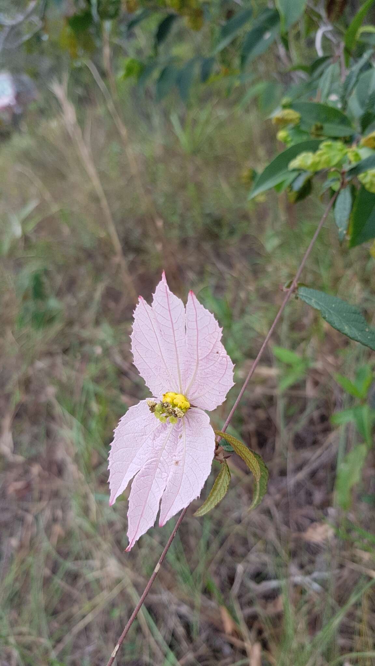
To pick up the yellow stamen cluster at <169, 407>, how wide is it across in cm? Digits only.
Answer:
1.3
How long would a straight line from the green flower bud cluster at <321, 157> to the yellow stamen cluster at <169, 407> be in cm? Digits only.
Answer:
13.2
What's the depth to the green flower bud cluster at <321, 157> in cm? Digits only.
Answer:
22.1
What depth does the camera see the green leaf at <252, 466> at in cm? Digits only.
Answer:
16.2
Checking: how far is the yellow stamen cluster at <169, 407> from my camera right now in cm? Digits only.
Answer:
16.6
